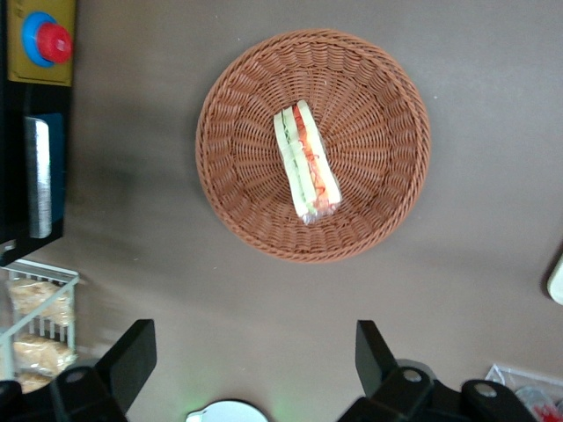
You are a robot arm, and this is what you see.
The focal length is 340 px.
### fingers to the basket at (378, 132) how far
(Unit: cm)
35.9 cm

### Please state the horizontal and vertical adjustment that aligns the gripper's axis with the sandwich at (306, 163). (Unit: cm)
right 4.0 cm, then up 7.3 cm

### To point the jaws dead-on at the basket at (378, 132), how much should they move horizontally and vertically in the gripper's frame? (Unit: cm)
right 14.0 cm, then up 11.3 cm

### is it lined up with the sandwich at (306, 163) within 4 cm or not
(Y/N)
N

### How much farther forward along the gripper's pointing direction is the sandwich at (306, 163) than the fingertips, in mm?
248 mm

